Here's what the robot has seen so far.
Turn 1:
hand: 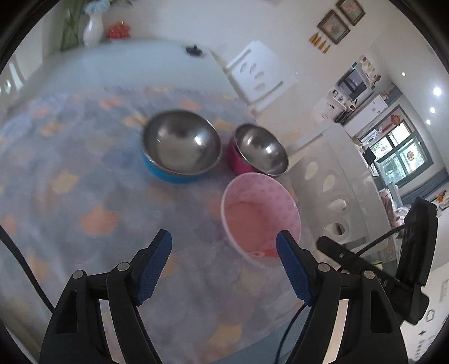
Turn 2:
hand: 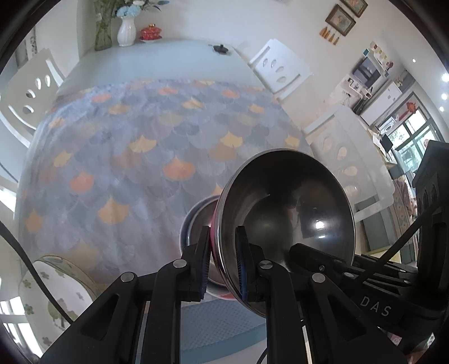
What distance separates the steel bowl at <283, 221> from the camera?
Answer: 6.1 inches.
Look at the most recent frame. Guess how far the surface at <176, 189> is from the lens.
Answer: 11.5 inches.
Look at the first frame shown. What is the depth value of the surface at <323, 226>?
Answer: 15.3 inches.
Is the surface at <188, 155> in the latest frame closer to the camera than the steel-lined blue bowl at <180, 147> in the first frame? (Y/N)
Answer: N.
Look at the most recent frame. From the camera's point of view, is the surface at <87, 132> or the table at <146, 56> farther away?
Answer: The table at <146, 56>.
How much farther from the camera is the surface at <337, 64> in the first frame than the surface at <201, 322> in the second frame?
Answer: 25.4 inches.
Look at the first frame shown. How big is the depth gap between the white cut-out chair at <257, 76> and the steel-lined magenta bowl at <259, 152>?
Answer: 9.2 inches.
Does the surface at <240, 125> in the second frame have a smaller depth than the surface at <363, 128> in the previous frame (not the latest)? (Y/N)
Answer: Y.
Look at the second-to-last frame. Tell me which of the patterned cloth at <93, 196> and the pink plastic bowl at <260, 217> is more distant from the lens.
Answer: The pink plastic bowl.
